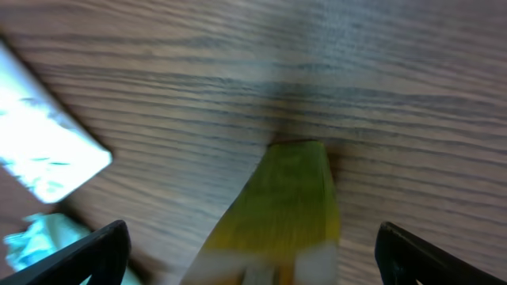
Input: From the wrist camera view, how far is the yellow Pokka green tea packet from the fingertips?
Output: 0.6 inches
